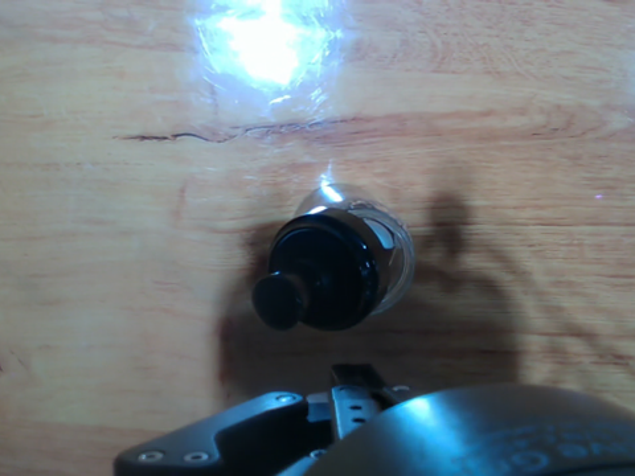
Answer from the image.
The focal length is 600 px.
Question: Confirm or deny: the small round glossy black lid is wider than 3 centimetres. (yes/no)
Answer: Yes

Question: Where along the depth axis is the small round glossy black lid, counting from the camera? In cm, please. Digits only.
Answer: 29.3

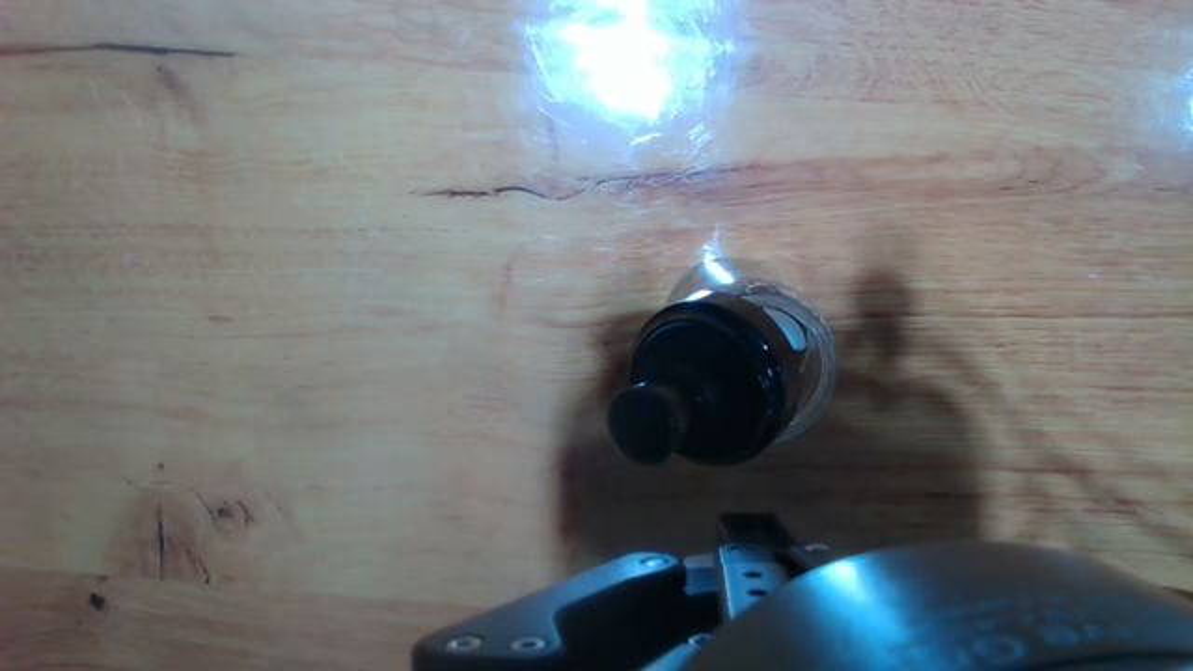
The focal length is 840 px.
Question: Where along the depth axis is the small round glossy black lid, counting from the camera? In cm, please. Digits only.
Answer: 29.2

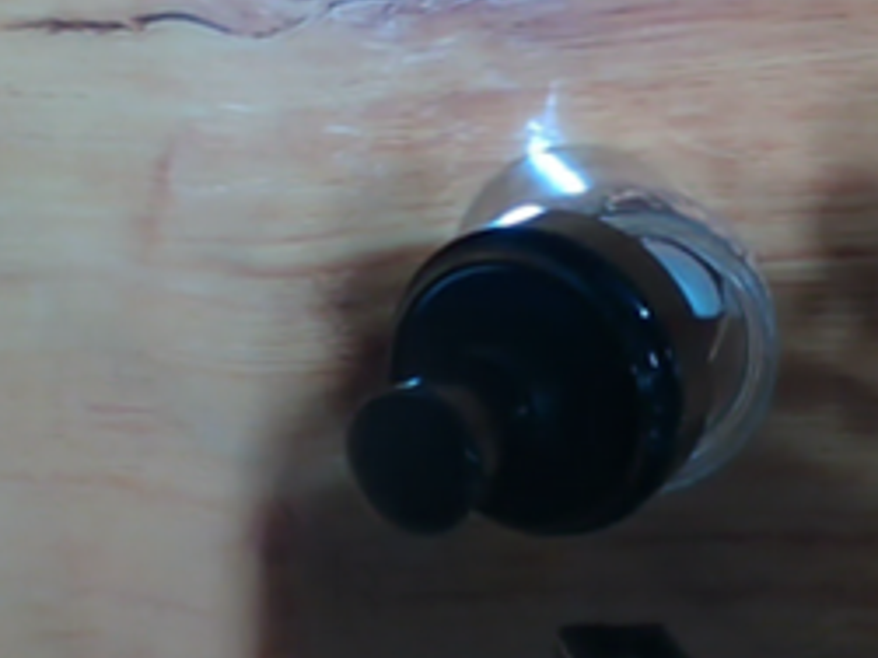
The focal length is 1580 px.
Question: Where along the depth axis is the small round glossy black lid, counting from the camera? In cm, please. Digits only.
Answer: 29.3

